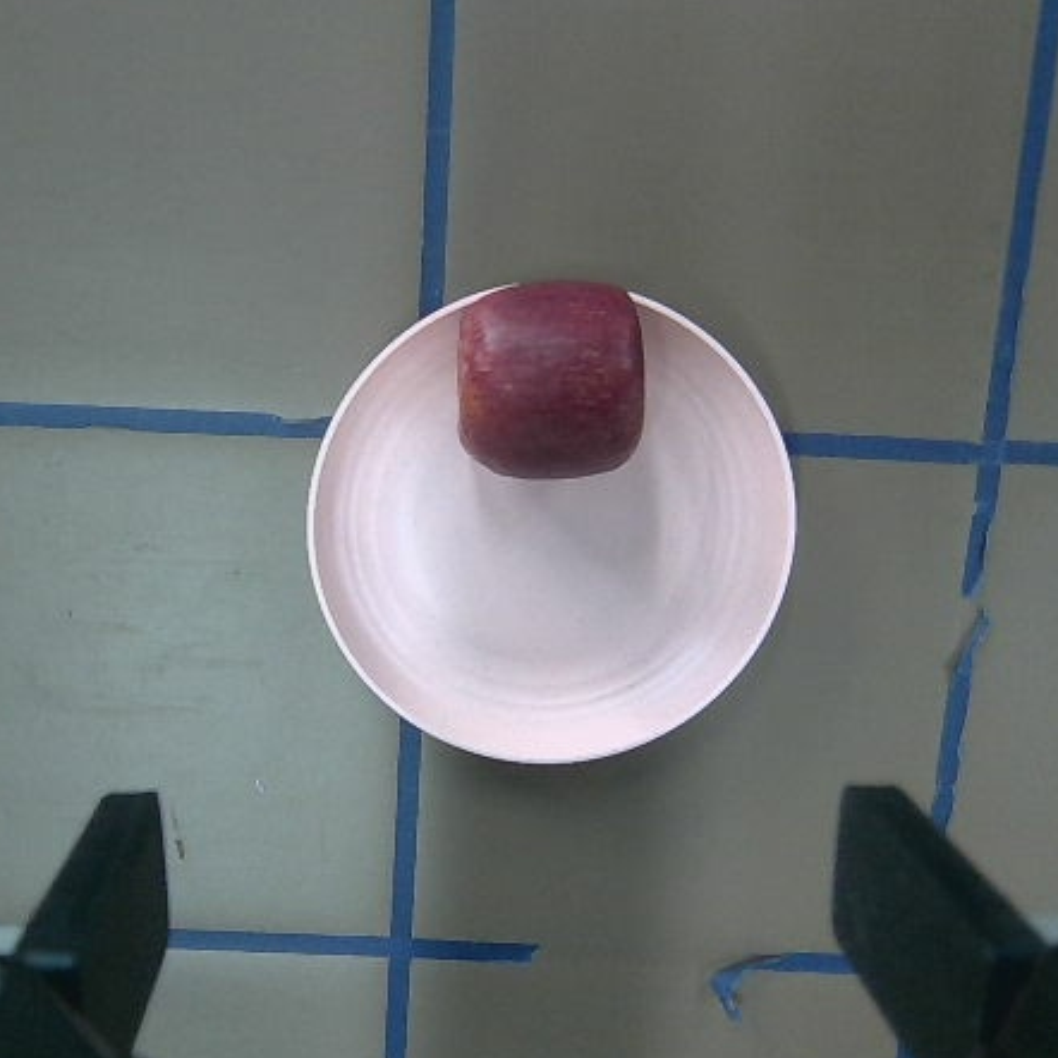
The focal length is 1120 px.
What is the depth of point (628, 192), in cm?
45.3
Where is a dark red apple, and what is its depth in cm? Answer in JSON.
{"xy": [549, 357], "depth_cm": 38.5}
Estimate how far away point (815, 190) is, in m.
0.453
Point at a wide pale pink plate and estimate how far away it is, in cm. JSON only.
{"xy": [544, 621], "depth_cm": 47.8}
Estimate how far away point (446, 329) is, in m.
0.440
